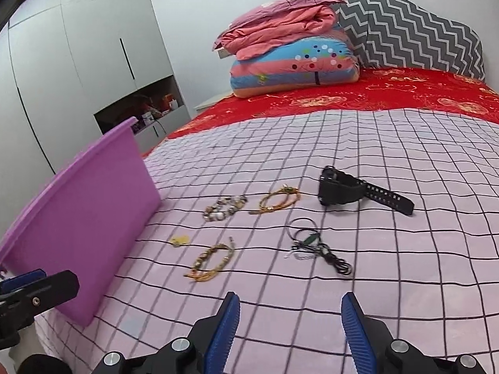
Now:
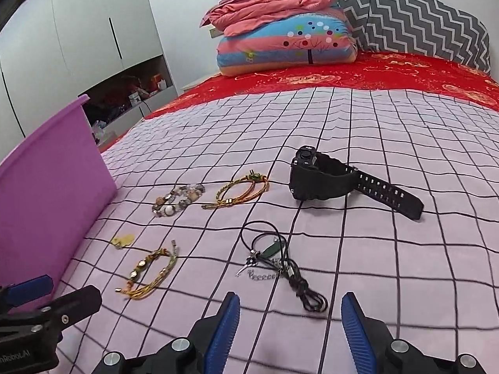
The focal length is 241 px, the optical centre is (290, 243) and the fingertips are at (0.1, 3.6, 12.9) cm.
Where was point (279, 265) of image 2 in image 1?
[317, 248]
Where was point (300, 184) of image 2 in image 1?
[326, 194]
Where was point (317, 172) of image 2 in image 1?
[338, 185]
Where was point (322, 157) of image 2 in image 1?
[340, 174]
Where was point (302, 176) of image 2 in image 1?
[328, 188]
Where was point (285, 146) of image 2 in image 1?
[309, 165]
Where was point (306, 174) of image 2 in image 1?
[330, 186]
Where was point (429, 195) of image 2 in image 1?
[420, 198]
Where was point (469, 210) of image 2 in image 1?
[450, 206]
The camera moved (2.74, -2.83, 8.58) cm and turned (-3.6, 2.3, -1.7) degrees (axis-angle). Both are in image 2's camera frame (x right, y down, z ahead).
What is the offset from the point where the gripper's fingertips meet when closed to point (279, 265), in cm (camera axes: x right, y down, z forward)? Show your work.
In image 1: (317, 248)
Lens distortion: small
Corrected for the turn = (317, 248) rotated by (3.6, -2.3, 1.7) degrees = (307, 234)
Shift in y = 234 - 265 = -31 px
Pixels from centre = 234 - 243 = -9 px
Depth = (focal length * move down - pixels from centre * move ahead) / shift = (241 * (-2.83) - (-9) * 8.58) / (-31) = (-682.03 - (-77.22)) / (-31) = -604.81 / (-31) = 19.5 cm
Right of the camera = (x - centre x) * depth / focal length = (279 - 290) * 19.5 / 241 = -0.9 cm
Down from the camera = (y - centre y) * depth / focal length = (265 - 243) * 19.5 / 241 = 1.8 cm
From the fingertips = (right, down, depth) - fingertips = (-0.9, 1.8, 19.5) - (0.1, 3.6, 12.9) = (-1.0, -1.8, 6.6) cm
Between the fingers? no
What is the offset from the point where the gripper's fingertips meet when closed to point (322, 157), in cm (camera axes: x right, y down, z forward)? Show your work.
In image 1: (340, 174)
Lens distortion: too large to triangulate
Depth by eye ≈ 23.6 cm
Right of the camera ≈ 3.3 cm
Down from the camera ≈ -8.9 cm
From the fingertips = (right, down, depth) - fingertips = (3.3, -8.9, 23.6) - (0.1, 3.6, 12.9) = (3.2, -12.5, 10.7) cm
Between the fingers? no
